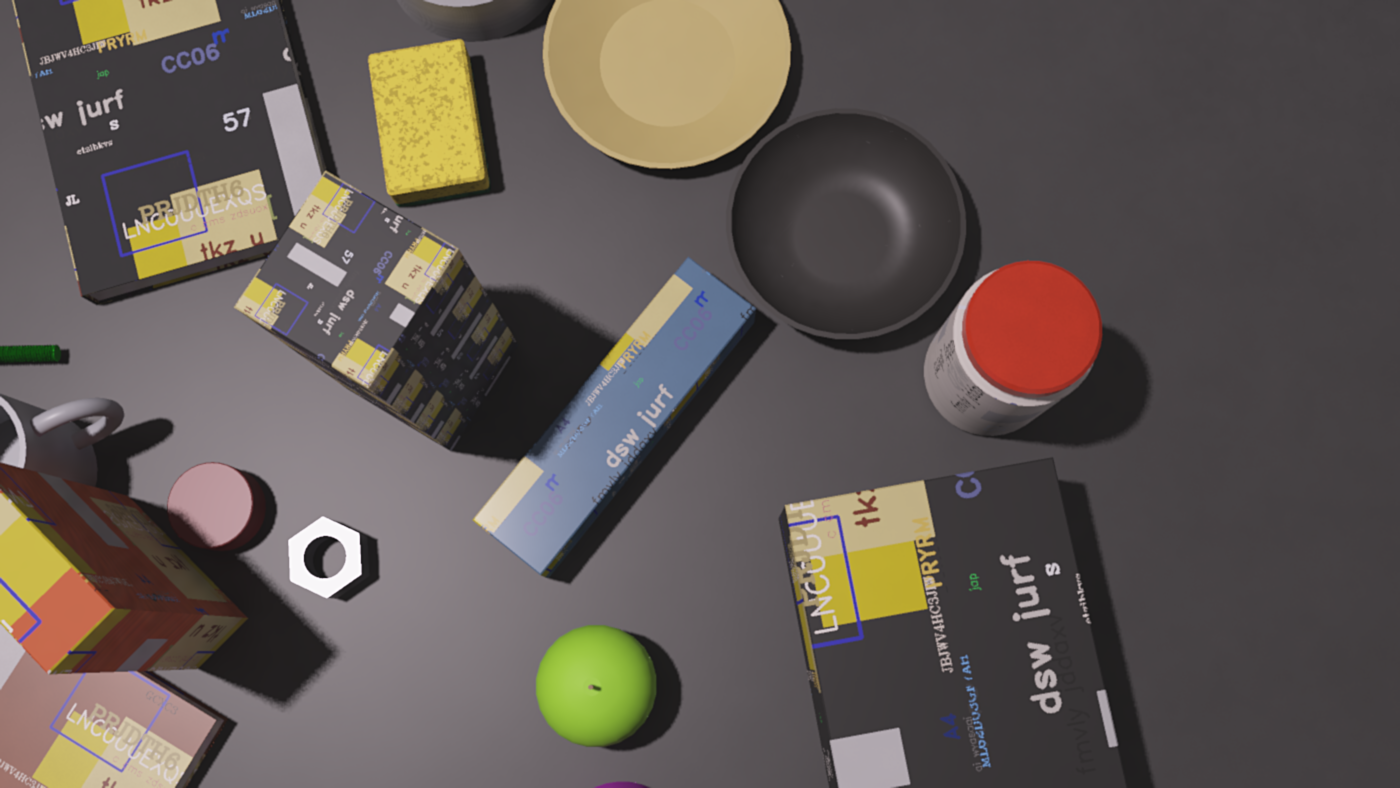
In this picture, how far from the camera is the bowl at (845, 223)? Round it. Spell it out.

eighty-three centimetres

Determine whether the jar at (1013, 348) is positioned farther from the camera than the sponge at (429, 123).

nope

What is the direct line distance between the sponge at (429, 123) and the jar at (1013, 348)? Round it. Spell it out.

thirty-six centimetres

Using depth, how far is the plate at (666, 74) from the bowl at (845, 223)? Round it. Spell it out.

fourteen centimetres

